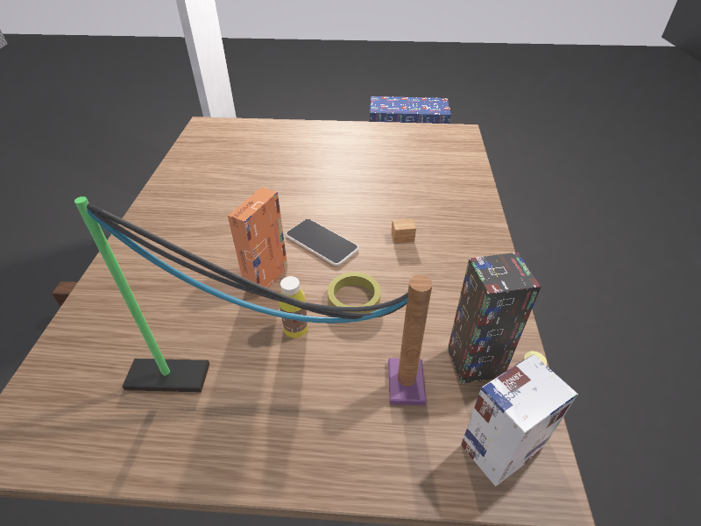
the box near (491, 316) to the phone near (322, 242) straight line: 18 inches
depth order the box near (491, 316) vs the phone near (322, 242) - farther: the phone
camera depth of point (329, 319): 25 inches
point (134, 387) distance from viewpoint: 28 inches
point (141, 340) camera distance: 31 inches
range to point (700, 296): 84 inches
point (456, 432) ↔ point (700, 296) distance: 82 inches
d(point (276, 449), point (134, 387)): 10 inches
